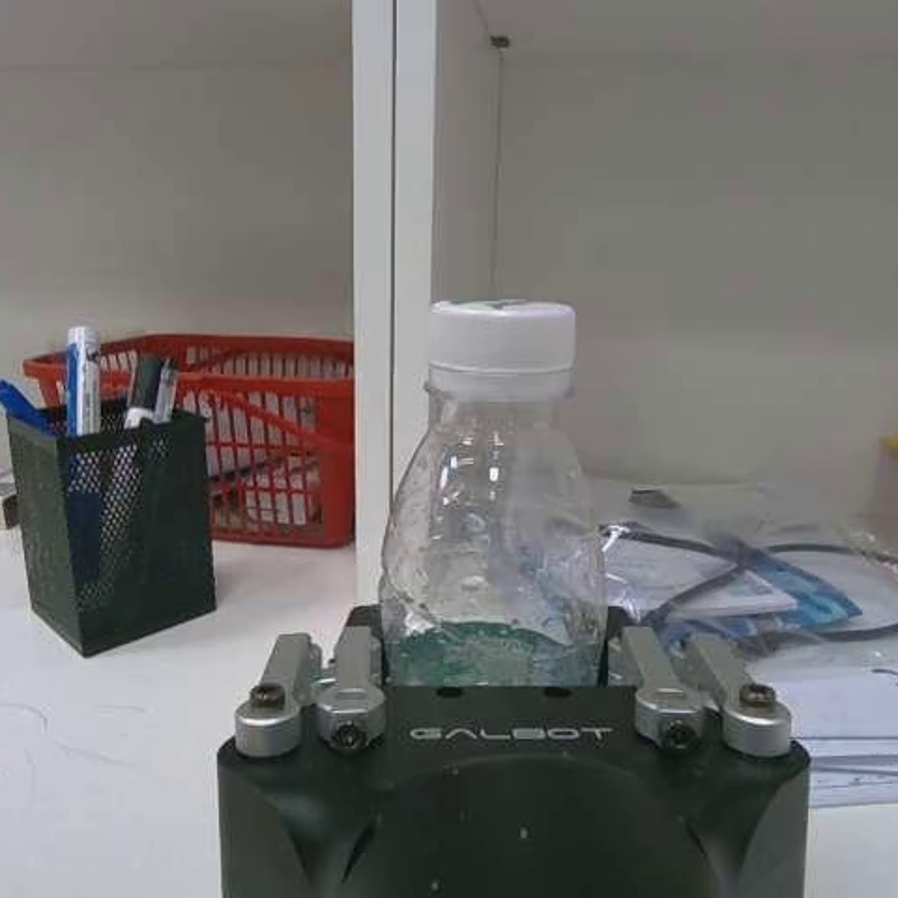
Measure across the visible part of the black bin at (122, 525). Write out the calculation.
Real size ≈ 9.5 cm
Edge pixels: (24, 537), (208, 516)
Size in pixels = sqrt((208 - 24)^2 + (537 - 516)^2) = 185 px
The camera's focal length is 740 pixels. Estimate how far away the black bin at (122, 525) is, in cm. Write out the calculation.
Depth = focal length * real size / size in pixels = 740 * 9.5 / 185 = 38.0 cm
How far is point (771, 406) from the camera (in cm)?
55.8
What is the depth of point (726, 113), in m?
0.51
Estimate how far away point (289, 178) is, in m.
0.57
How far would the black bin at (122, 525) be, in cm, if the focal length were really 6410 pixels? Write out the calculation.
Depth = focal length * real size / size in pixels = 6410 * 9.5 / 185 = 329.2 cm
